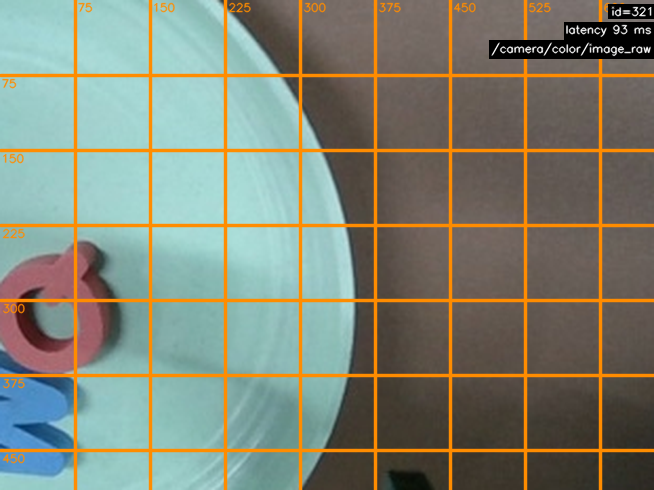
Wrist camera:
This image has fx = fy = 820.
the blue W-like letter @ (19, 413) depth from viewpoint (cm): 22
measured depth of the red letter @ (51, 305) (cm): 21
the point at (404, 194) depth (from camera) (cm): 21
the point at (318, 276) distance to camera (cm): 20
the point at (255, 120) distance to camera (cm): 19
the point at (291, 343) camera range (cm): 21
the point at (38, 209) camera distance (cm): 21
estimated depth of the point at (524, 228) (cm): 21
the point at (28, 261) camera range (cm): 21
